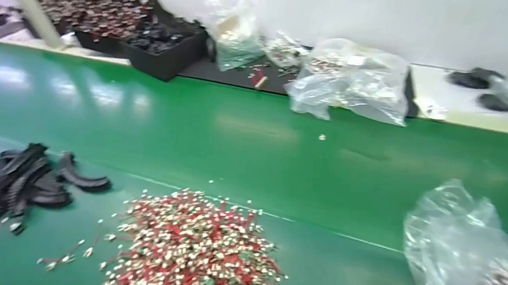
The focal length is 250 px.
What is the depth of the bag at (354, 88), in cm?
73.4
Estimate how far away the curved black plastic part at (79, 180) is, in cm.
56.0
